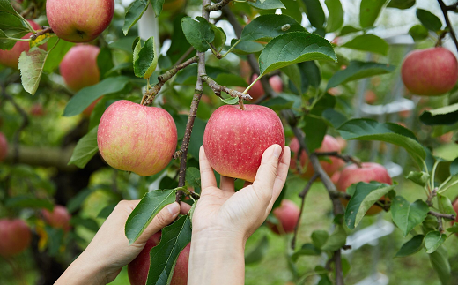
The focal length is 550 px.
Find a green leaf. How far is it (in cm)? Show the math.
Pixel: (383, 135)
Opposite edges: (343, 123), (424, 149)
Size in the image = √((424 − 343)² + (149 − 123)²) = 85 px
Real size ≈ 10.8 cm
Depth = focal length × real size / size in the image = 550 × 10.8 / 85 = 69.9 cm
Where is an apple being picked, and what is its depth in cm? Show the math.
Pixel: (136, 138)
Opposite edges: (99, 124), (173, 151)
Size in the image = √((173 − 99)² + (151 − 124)²) = 79 px
Real size ≈ 8.3 cm
Depth = focal length × real size / size in the image = 550 × 8.3 / 79 = 57.8 cm
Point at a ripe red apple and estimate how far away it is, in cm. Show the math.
Pixel: (240, 138)
Opposite edges: (210, 163), (275, 113)
Size in the image = √((275 − 210)² + (163 − 113)²) = 82 px
Real size ≈ 8.2 cm
Depth = focal length × real size / size in the image = 550 × 8.2 / 82 = 55.0 cm
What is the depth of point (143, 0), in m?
0.614
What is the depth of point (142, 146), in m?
0.572
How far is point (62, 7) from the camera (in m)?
0.612
